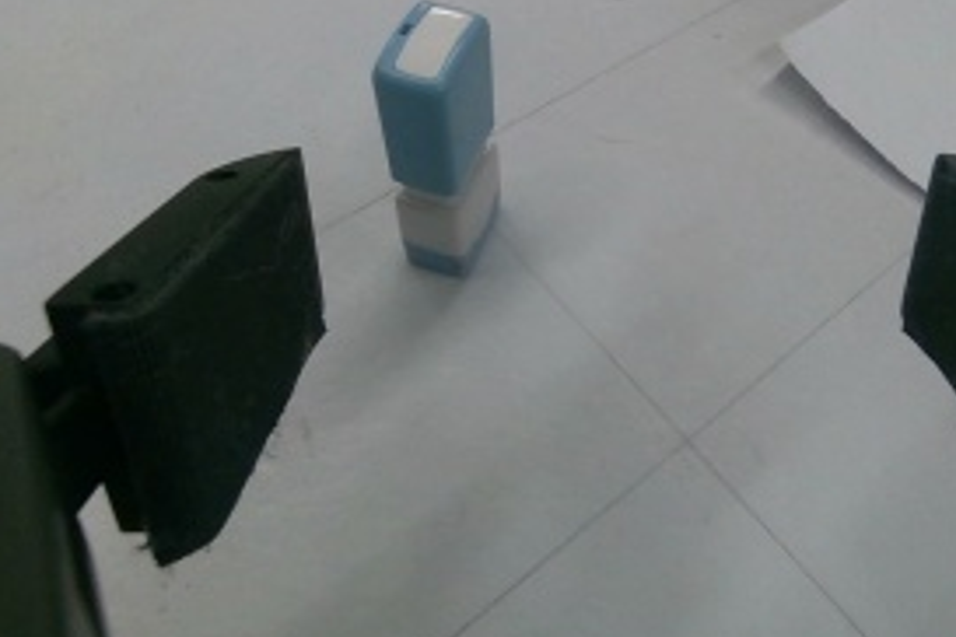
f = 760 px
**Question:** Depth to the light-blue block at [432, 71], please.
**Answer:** 12.9 centimetres

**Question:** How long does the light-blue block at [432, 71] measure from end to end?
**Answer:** 3.5 centimetres

